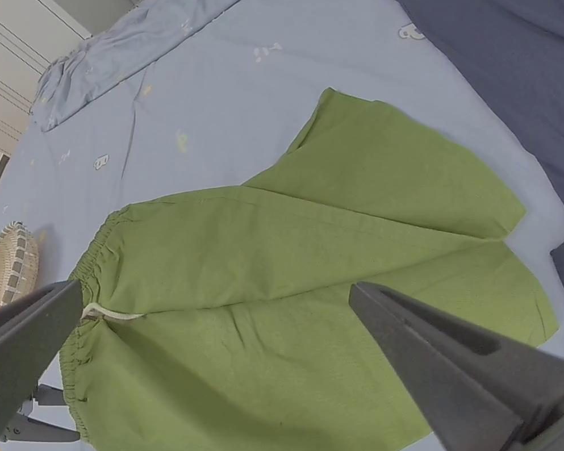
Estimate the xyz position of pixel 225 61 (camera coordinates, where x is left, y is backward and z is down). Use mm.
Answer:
(90, -452, -283)

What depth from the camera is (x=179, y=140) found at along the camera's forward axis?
16.90 inches

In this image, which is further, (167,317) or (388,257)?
(167,317)

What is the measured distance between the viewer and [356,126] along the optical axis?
302 mm

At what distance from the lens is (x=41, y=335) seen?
0.065 metres

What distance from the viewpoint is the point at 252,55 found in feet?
1.394

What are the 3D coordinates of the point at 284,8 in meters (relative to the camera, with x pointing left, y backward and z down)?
(-0.022, -0.433, -0.374)

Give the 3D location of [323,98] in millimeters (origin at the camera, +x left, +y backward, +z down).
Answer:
(-54, -334, -147)

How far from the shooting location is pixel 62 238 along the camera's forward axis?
48.6 cm

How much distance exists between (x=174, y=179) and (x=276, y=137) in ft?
0.544

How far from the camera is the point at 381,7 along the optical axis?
13.47 inches

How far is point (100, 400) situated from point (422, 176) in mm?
386

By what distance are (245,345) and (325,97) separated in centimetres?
28.1

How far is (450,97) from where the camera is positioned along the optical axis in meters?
0.274

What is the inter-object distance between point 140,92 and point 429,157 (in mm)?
587

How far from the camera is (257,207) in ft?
0.967

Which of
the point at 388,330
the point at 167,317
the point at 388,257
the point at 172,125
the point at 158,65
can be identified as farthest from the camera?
the point at 158,65

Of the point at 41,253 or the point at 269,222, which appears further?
the point at 41,253

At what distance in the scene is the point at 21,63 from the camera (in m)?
0.962

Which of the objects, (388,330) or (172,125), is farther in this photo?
(172,125)

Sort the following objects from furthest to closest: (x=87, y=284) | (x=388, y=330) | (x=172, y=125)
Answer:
(x=172, y=125) > (x=87, y=284) > (x=388, y=330)

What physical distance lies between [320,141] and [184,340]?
9.90 inches

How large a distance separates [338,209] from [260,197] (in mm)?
76
